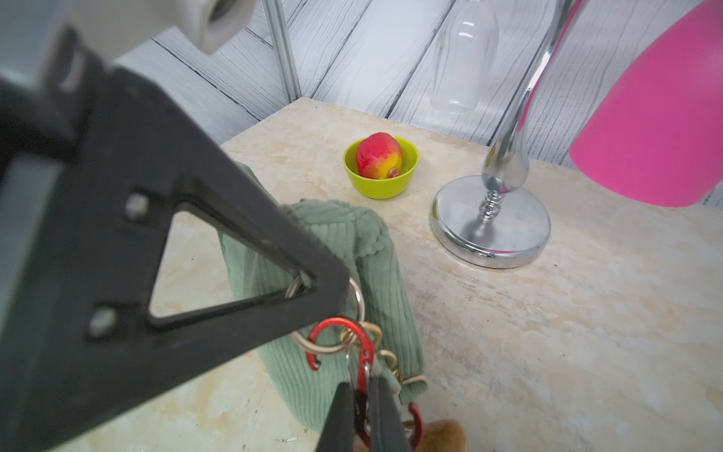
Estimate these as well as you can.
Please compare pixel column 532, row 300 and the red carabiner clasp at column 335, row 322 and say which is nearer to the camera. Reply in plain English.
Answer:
Weighing pixel column 532, row 300 against the red carabiner clasp at column 335, row 322 for camera distance, the nearer is the red carabiner clasp at column 335, row 322.
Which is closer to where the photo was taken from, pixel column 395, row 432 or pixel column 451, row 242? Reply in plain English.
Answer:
Out of pixel column 395, row 432 and pixel column 451, row 242, closest to the camera is pixel column 395, row 432.
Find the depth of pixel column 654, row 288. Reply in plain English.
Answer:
The range from the camera to pixel column 654, row 288 is 26.8 centimeters.
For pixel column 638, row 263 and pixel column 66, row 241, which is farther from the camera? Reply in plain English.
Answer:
In terms of distance to the camera, between pixel column 638, row 263 and pixel column 66, row 241 the larger belongs to pixel column 638, row 263.
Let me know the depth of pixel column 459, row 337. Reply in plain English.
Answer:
From where the picture was taken, pixel column 459, row 337 is about 25.1 centimeters away.
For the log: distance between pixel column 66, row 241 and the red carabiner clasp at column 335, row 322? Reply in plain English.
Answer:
The straight-line distance between pixel column 66, row 241 and the red carabiner clasp at column 335, row 322 is 7.2 centimeters.
